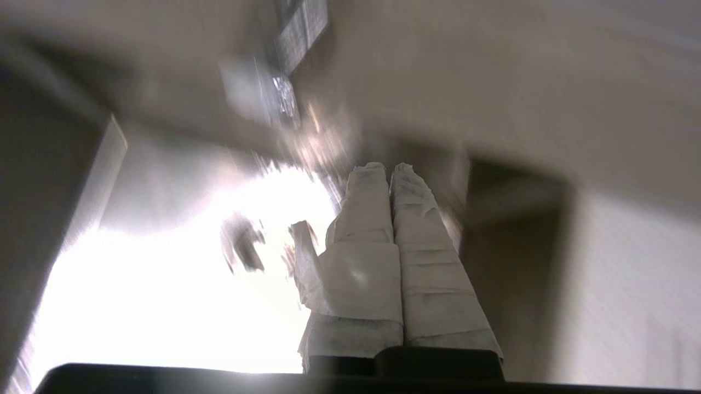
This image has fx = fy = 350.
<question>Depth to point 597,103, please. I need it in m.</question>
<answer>approximately 0.295 m</answer>
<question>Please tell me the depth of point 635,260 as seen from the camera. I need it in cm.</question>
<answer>approximately 27.4 cm</answer>
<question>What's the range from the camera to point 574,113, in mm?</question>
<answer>approximately 292 mm</answer>
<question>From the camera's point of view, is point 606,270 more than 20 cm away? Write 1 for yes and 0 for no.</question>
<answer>1</answer>
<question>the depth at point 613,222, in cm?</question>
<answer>approximately 27.9 cm</answer>
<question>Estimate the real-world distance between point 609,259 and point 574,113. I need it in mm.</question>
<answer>approximately 121 mm</answer>
